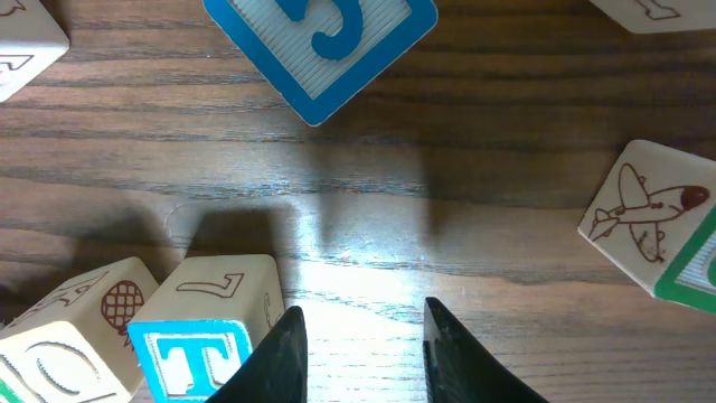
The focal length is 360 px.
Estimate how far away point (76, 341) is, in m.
0.09
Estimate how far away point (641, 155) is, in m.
0.09
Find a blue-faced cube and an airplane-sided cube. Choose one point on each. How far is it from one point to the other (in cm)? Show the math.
Blue-faced cube: at (320, 40), depth ~ 6.2 cm
Airplane-sided cube: at (655, 228), depth ~ 8.1 cm
Difference in the image plane ~ 8.1 cm
Depth difference = 8.1 - 6.2 = 1.9 cm
Distance = sqrt(difference in the image plane**2 + depth difference**2) = sqrt(8.1**2 + 1.9**2) = 8.3 cm
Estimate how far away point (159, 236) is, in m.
0.11
